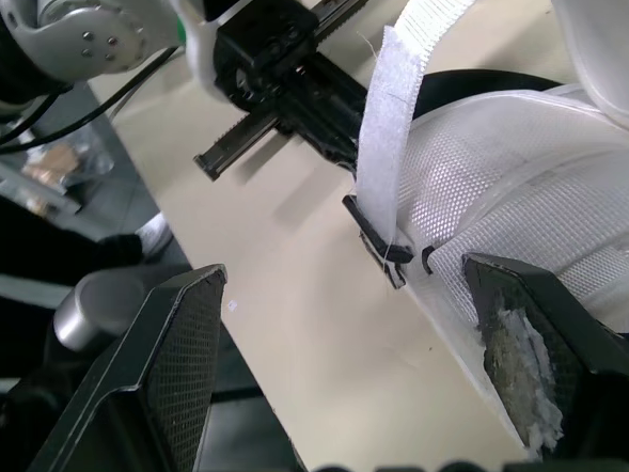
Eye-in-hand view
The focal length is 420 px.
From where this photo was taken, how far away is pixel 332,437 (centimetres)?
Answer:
Roughly 16.8 centimetres.
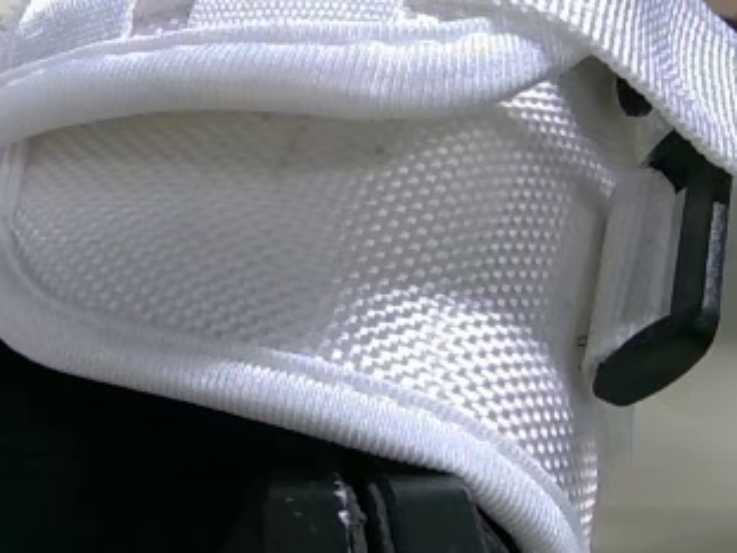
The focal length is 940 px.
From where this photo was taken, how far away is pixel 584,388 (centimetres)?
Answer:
Roughly 10.2 centimetres.
